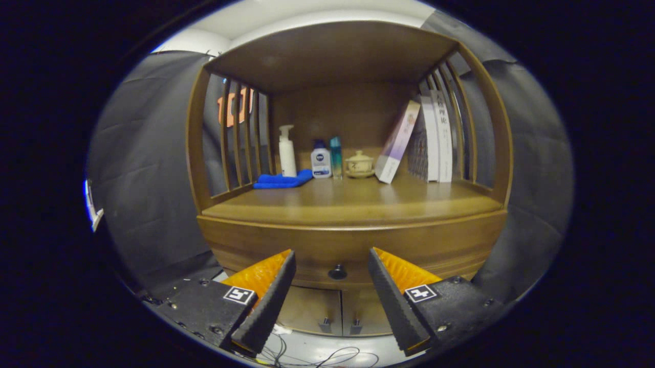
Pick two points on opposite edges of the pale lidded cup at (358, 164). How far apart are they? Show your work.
Real span ≈ 8.2 cm
Opposite edges: (345, 164), (374, 164)
Apparent span = 374 - 345 = 29 px
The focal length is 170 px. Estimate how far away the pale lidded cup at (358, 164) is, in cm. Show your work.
Distance from the camera = focal length * real span / apparent span = 170 * 8.2 / 29 = 48.1 cm
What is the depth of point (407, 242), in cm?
17.9
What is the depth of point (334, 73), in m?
0.380
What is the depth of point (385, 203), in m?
0.248
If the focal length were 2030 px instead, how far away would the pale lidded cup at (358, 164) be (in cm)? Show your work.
Distance from the camera = focal length * real span / apparent span = 2030 * 8.2 / 29 = 574.0 cm
